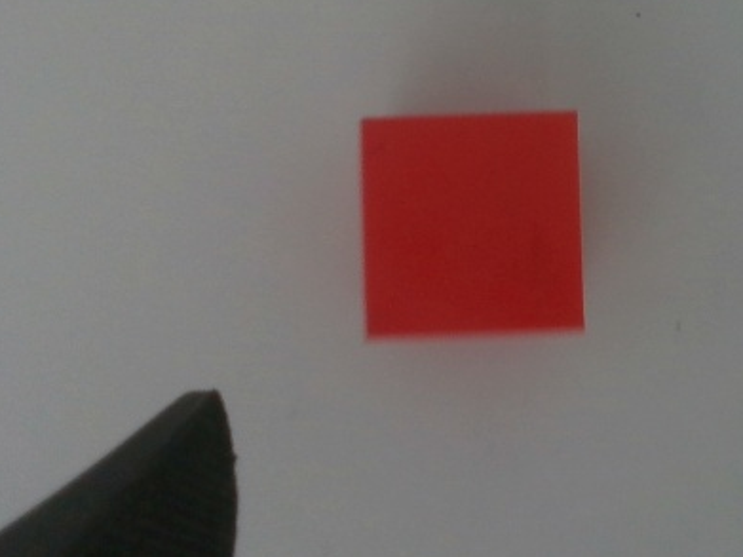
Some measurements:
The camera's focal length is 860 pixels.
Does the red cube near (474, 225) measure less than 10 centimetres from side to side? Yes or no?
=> Yes
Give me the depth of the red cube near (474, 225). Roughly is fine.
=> 19 centimetres
